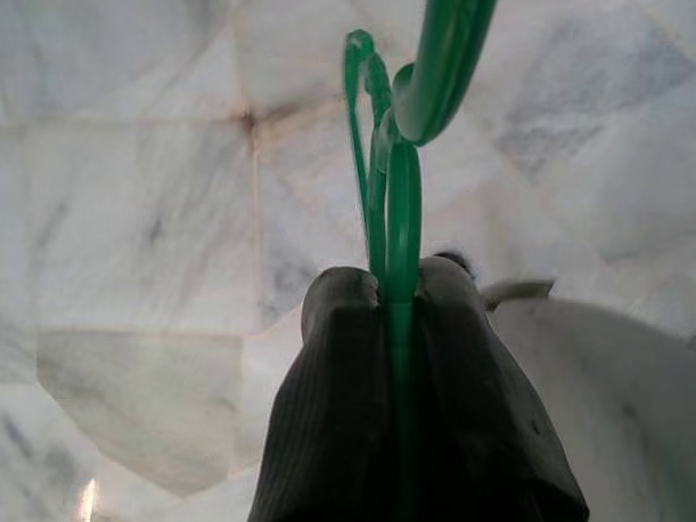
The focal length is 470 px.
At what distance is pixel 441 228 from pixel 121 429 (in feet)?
1.90

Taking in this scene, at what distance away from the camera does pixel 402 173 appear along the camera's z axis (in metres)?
0.08

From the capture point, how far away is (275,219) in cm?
66.5

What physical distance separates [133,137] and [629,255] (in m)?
0.71

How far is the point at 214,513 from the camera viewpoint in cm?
71.0

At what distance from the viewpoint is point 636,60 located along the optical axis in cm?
58.7

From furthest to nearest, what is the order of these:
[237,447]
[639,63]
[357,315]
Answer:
[237,447], [639,63], [357,315]

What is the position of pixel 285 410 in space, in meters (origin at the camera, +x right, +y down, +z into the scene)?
(-0.008, 0.020, 0.063)

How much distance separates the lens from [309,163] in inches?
25.76

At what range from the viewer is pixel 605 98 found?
0.60 meters

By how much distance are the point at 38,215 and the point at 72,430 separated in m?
0.34

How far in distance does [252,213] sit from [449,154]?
0.29 meters

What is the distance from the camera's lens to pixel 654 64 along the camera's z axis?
58.5cm

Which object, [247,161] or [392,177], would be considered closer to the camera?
[392,177]

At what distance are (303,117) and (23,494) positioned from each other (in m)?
0.74

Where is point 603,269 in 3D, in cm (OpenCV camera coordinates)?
(34.3, 1.2, 61.4)

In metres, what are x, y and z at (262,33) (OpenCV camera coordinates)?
(-0.119, -0.316, 0.646)

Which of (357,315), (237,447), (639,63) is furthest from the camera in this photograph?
(237,447)

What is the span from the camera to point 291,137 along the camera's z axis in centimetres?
65.4

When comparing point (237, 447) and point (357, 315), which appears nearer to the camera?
point (357, 315)

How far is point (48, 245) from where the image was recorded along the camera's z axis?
28.16 inches

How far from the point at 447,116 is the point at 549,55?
2.108ft
